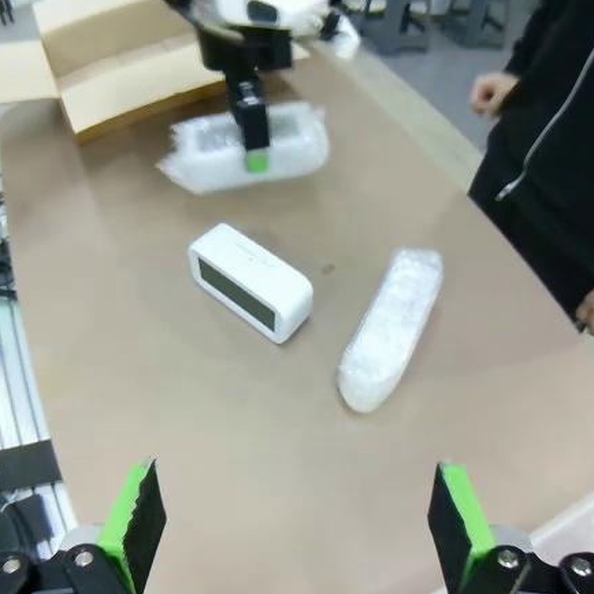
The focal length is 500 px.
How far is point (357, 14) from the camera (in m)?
2.48
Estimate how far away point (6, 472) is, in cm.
58.6
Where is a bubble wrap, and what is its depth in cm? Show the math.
Pixel: (381, 349)
Edge pixels: (364, 316), (417, 342)
Apparent size = sqrt((417 - 364)^2 + (342 - 316)^2) = 59 px
Actual size ≈ 5.4 cm
Distance from the camera = focal length * actual size / apparent size = 500 * 5.4 / 59 = 45.8 cm
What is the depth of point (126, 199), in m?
0.64
